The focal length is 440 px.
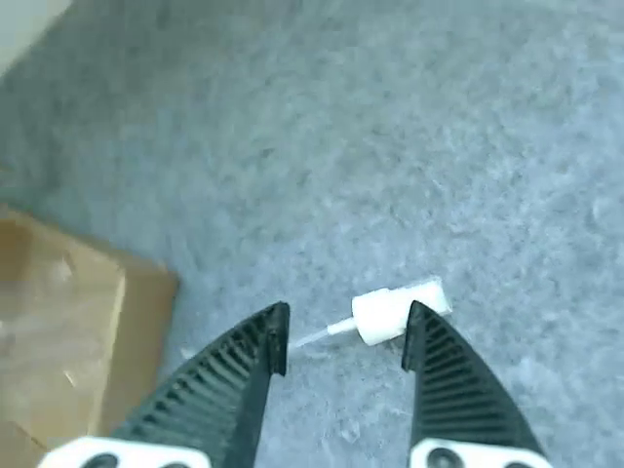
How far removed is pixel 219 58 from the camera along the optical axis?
0.898 feet

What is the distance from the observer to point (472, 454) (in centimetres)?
7.7

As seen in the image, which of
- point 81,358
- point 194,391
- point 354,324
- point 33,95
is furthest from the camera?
point 33,95

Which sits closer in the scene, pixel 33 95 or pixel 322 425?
pixel 322 425

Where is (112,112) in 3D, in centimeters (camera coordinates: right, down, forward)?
(-15.0, -8.7, 31.4)

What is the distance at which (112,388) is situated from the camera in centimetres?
23.3

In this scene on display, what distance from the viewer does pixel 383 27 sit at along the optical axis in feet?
0.747

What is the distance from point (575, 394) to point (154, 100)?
0.290m

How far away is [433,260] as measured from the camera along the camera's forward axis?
0.209 meters

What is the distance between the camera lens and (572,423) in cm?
18.0

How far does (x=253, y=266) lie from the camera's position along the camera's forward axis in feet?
0.833

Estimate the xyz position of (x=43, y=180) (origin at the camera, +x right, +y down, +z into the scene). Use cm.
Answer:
(-21.9, -4.2, 34.5)

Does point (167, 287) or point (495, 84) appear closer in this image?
point (495, 84)

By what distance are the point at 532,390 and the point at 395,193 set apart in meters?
0.106

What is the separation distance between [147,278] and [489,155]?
18.7cm

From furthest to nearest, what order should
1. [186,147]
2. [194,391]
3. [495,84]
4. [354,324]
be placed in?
[186,147], [354,324], [495,84], [194,391]

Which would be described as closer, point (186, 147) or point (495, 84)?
point (495, 84)

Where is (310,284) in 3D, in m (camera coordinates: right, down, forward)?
(-0.007, 0.027, 0.237)

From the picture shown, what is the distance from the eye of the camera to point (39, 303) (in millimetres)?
334

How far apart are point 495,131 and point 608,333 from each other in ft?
0.318

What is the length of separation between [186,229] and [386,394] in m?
0.156

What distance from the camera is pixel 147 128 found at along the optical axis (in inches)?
11.71

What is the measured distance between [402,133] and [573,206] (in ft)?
0.274
